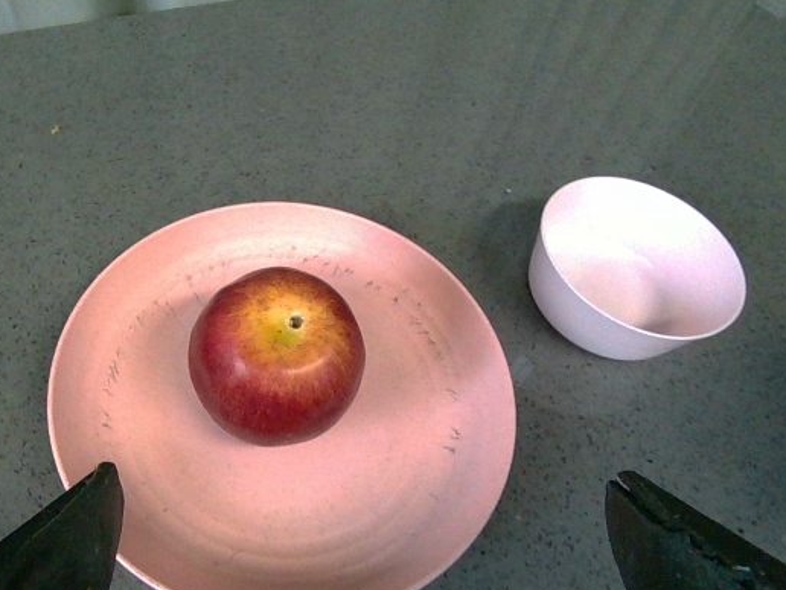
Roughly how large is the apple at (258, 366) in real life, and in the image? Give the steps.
Real size: about 7.5 cm
Endpoints: (198, 397), (354, 318)
Size in pixels = sqrt((354 - 198)^2 + (397 - 318)^2) = 175 px
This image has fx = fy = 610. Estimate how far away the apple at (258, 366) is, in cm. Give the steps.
Depth = focal length * real size / size in pixels = 610 * 7.5 / 175 = 26.1 cm
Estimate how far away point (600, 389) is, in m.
0.339
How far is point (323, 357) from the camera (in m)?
0.246
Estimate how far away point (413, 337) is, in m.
0.336
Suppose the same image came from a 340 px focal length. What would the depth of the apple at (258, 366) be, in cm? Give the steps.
Depth = focal length * real size / size in pixels = 340 * 7.5 / 175 = 14.6 cm
